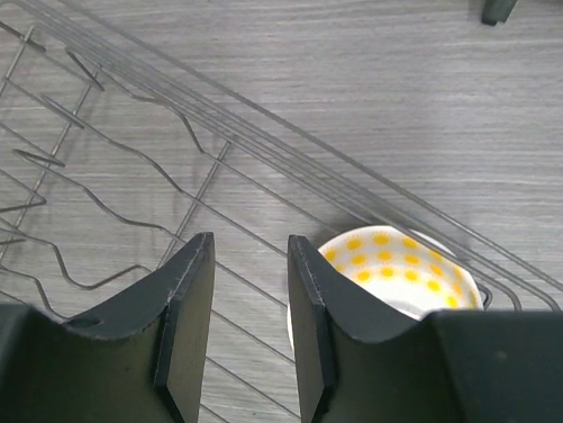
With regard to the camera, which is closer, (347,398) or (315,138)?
(347,398)

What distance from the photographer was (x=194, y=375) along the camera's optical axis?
0.351 ft

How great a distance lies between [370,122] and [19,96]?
0.875ft

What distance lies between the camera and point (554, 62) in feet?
0.938

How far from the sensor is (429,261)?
0.923 ft

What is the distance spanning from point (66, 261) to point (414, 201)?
0.261 m

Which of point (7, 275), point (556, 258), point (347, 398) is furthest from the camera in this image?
point (7, 275)

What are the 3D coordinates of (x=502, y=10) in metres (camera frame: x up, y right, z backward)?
(0.121, 0.133, -0.266)

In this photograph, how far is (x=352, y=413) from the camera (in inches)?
2.55

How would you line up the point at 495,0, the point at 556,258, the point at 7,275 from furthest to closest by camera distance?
the point at 7,275, the point at 556,258, the point at 495,0

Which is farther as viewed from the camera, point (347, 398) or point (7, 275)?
point (7, 275)

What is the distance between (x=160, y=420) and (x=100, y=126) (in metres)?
0.290

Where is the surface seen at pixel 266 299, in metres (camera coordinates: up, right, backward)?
(-0.063, -0.011, -0.317)

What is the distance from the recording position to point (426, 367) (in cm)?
3.9

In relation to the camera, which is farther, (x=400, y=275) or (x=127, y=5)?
(x=127, y=5)

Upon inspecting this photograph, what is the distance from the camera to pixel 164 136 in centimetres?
31.6

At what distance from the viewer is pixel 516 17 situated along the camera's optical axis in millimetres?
286

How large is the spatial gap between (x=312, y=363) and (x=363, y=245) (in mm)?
202

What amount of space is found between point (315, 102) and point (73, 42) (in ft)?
0.619

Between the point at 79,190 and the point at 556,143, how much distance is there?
13.18 inches

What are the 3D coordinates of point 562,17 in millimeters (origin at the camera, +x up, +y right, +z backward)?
(124, 179, -283)

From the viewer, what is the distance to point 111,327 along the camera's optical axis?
0.226 ft

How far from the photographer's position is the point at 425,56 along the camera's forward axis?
0.293m
